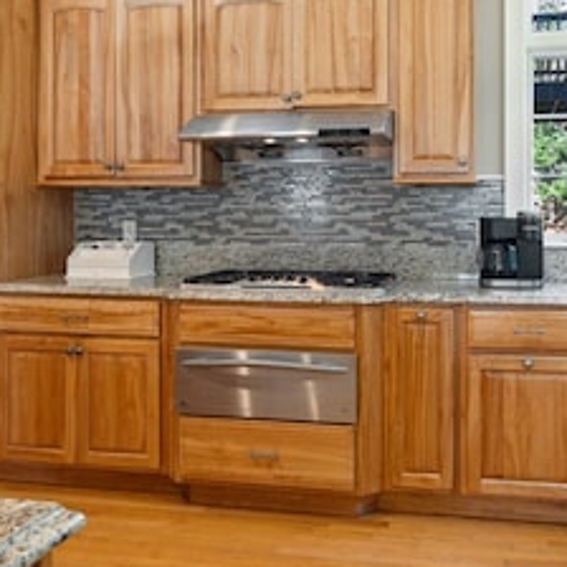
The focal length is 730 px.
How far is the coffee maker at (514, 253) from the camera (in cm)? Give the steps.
Edges: (521, 212), (521, 285)
Physical span ≈ 31.7 cm
Span in the image = 285 - 212 = 73 px
Depth = focal length × physical span / span in the image = 730 × 31.7 / 73 = 317.0 cm
